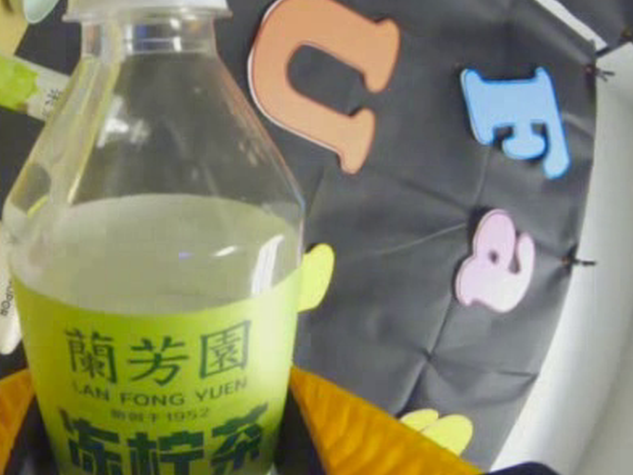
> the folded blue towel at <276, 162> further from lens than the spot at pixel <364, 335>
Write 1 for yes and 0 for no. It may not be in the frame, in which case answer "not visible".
not visible
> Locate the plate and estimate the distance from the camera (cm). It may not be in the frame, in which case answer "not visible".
not visible
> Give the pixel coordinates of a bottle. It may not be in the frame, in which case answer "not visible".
<157, 248>
